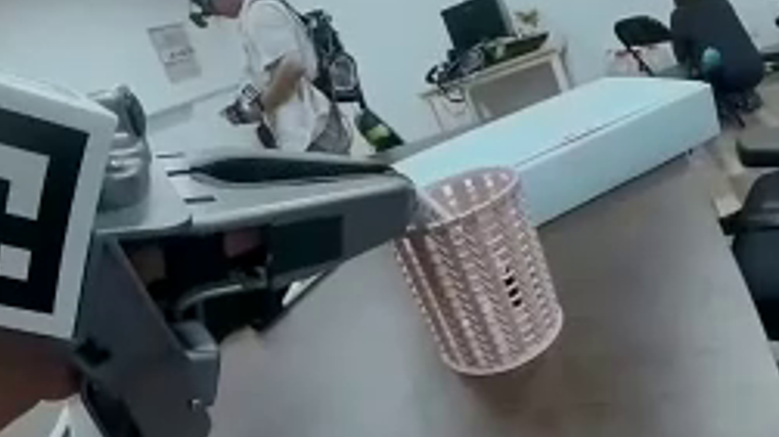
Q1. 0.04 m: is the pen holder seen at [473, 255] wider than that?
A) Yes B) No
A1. A

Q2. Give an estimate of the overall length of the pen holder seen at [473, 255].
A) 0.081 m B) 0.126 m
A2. B

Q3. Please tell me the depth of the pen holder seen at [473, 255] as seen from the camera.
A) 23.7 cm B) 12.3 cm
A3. A

